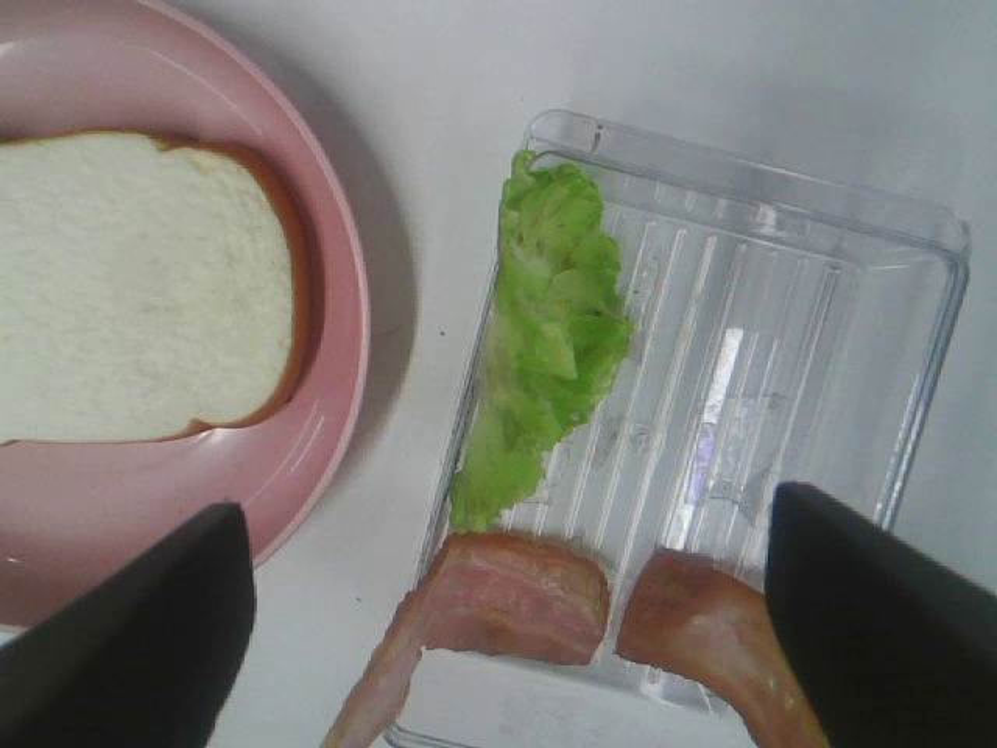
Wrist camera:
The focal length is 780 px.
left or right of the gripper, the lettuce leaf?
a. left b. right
b
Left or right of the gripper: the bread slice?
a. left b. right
a
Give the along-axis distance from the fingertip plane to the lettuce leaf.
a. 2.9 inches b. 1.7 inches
a
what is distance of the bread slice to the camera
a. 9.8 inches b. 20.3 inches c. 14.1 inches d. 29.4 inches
a
